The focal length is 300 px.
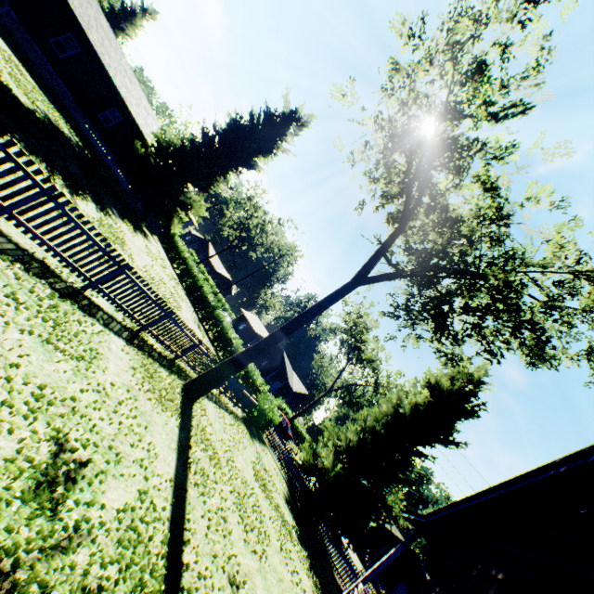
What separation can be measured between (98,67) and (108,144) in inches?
227

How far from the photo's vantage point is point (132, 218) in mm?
23609

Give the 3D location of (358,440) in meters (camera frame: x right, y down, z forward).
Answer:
(4.19, 9.74, 20.17)

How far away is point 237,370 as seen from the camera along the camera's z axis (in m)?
11.5

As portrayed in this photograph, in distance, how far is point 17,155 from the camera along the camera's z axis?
18.4 feet

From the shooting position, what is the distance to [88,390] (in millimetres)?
5691

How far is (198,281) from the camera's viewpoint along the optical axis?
100ft

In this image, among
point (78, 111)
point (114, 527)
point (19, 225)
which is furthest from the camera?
point (78, 111)

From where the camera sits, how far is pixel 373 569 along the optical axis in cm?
945

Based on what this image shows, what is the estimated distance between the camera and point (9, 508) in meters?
3.25

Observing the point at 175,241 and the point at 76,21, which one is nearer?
the point at 76,21

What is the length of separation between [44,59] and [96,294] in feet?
82.0

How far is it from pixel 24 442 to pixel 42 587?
1644 mm

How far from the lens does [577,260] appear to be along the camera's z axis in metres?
12.6

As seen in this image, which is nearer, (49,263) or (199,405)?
(49,263)

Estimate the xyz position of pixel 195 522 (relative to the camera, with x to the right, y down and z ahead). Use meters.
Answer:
(-2.26, 5.01, 6.62)

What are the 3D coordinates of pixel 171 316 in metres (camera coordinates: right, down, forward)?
(-4.42, 0.67, 10.43)

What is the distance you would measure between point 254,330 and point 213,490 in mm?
53385

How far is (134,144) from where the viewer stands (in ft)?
85.9

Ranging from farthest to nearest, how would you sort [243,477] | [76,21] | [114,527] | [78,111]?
1. [78,111]
2. [76,21]
3. [243,477]
4. [114,527]

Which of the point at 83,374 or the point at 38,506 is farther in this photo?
the point at 83,374

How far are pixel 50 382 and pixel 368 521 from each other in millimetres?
20001

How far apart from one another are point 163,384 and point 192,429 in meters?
1.69
